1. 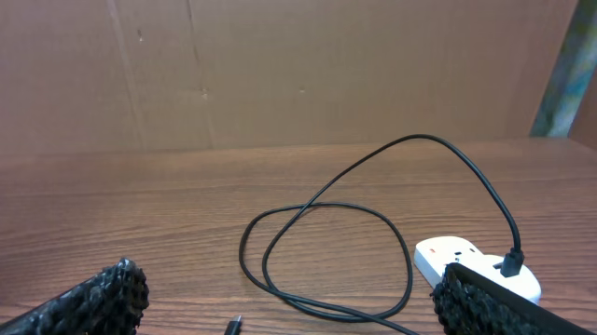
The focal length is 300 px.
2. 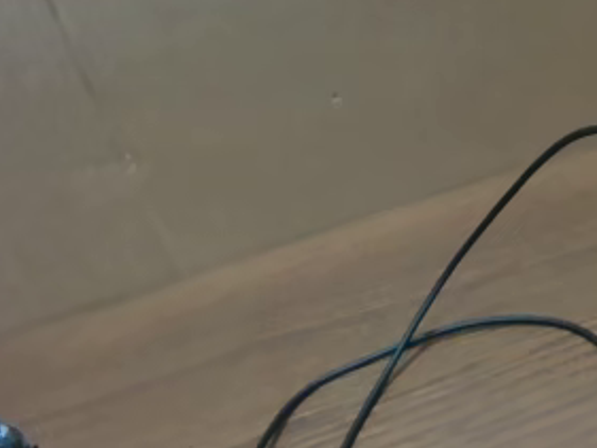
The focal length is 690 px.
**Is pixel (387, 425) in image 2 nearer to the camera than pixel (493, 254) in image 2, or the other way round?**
pixel (387, 425) in image 2

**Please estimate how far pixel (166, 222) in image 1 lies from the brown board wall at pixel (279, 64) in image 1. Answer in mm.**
346

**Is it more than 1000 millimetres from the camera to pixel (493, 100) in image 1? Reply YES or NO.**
NO

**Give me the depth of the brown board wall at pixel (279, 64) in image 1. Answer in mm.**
573

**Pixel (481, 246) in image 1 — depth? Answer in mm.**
360

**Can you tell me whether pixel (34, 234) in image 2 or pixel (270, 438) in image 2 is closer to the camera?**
pixel (270, 438) in image 2

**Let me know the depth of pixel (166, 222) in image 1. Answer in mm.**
422

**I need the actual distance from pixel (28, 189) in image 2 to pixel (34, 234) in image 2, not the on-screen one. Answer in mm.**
42

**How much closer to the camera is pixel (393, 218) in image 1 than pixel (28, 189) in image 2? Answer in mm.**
227

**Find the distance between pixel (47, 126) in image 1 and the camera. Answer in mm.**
621

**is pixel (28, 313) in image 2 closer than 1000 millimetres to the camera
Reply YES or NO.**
YES

